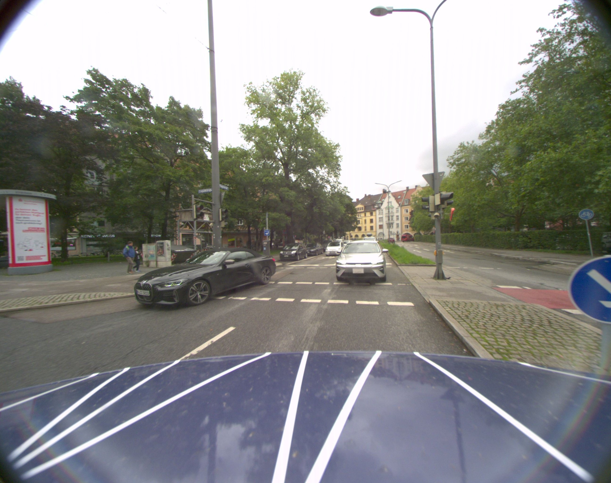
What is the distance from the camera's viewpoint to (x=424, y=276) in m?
9.26

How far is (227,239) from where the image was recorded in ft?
156

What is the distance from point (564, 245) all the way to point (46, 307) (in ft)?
96.8

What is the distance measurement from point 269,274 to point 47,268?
13.1 metres

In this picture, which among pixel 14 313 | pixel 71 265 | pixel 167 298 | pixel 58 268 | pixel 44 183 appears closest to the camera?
pixel 167 298

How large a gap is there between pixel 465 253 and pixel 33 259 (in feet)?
104

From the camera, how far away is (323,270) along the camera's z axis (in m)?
12.5

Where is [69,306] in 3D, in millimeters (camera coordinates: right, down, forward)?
(-6600, 1729, 5978)

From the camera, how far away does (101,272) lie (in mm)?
12175

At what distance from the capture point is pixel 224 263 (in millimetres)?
6406

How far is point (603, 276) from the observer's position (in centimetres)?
852

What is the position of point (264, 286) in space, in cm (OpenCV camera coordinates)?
(-154, 158, 789)

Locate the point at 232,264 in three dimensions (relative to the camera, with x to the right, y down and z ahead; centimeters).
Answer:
(-247, 67, 713)

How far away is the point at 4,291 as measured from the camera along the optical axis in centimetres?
808

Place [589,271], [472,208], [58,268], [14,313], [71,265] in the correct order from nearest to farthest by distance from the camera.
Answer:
[14,313] < [589,271] < [58,268] < [71,265] < [472,208]

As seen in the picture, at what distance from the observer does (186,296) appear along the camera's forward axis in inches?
204

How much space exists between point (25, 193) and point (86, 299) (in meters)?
13.4

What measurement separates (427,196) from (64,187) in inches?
2651

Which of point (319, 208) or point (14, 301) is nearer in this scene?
point (14, 301)

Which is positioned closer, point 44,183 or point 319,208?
point 44,183

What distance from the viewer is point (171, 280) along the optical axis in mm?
5194

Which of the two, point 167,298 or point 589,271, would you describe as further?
point 589,271

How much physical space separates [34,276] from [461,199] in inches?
1471
